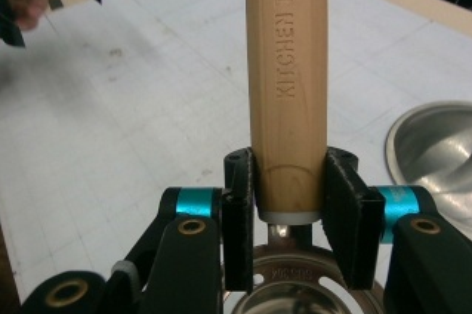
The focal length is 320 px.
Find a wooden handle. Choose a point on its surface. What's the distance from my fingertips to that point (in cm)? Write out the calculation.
Where the fingertips would meet: at (279, 181), depth ≈ 11.2 cm
Wooden handle: at (286, 8), depth ≈ 9.1 cm
Ahead = object depth − fingertip depth = 9.1 − 11.2 = -2.1 cm
Right of the fingertips ≈ 0.0 cm
Down from the fingertips ≈ -5.0 cm
Distance = √(ahead² + right² + down²) = √((-2.1)² + 0.0² + (-5.0)²) = 5.4 cm
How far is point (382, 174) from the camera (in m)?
0.27
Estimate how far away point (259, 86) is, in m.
0.10
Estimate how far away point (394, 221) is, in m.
0.08
